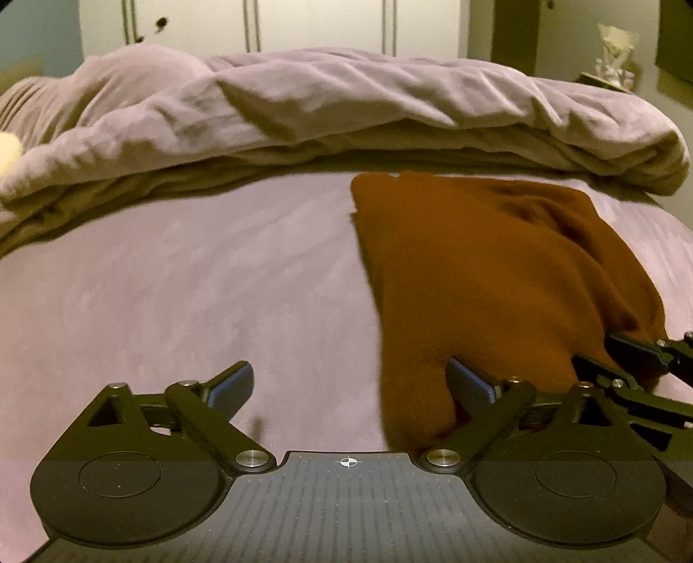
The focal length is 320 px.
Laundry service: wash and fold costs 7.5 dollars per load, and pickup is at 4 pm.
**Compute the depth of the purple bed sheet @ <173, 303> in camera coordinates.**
248 mm.

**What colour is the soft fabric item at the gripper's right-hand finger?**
The soft fabric item is rusty brown.

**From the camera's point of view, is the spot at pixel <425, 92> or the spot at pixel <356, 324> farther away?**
The spot at pixel <425, 92>.

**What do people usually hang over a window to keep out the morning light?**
Curtains or blinds

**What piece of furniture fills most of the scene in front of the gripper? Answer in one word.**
Bed

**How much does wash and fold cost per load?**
Wash and fold costs 7.5 dollars per load.

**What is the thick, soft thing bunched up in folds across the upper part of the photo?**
A blanket or comforter

